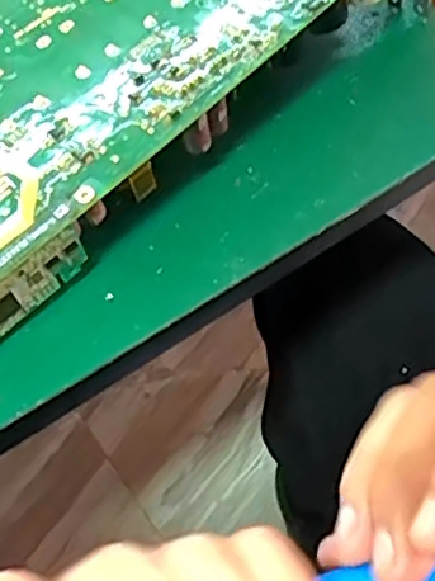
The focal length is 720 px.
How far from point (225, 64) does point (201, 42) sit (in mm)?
20

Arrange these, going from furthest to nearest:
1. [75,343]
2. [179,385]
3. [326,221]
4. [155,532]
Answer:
1. [179,385]
2. [155,532]
3. [326,221]
4. [75,343]

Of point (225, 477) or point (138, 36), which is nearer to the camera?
point (138, 36)

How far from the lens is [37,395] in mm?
288

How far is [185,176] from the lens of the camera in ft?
1.12

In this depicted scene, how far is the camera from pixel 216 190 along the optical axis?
34.1 cm

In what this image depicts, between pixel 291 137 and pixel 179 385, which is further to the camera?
pixel 179 385

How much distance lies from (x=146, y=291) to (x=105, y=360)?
36 mm

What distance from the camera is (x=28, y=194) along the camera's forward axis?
0.29 m

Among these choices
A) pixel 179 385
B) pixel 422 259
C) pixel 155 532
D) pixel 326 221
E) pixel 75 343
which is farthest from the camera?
pixel 179 385

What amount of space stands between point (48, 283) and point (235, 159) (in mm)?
111

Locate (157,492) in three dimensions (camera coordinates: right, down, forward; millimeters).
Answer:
(-84, 290, 1055)

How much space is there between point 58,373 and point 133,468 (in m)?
0.85

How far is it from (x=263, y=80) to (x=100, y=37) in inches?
3.30

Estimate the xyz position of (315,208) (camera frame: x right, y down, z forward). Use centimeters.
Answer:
(4.6, -3.9, 33.5)

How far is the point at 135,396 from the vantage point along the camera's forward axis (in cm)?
112.5

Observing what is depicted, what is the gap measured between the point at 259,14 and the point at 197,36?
0.103 feet

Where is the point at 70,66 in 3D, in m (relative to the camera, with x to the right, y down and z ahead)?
(-0.066, -0.102, 0.330)

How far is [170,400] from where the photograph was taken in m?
1.13

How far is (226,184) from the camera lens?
344 millimetres

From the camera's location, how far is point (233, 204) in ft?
1.11

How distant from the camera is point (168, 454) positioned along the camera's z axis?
1129 mm
